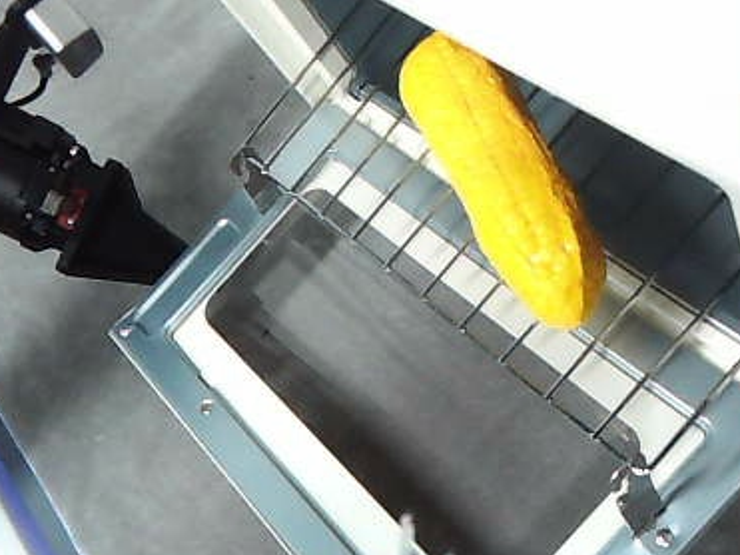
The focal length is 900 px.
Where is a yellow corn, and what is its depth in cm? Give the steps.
Pixel: (463, 104)
Opposite edges: (463, 202), (551, 155)
Size in pixels = √((551 − 463)² + (202 − 155)²) = 100 px
Physical size ≈ 3.4 cm
Distance from the camera = focal length × physical size / size in pixels = 900 × 3.4 / 100 = 30.6 cm
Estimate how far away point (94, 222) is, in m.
0.444
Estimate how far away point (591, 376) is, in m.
0.375
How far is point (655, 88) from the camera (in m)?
0.184
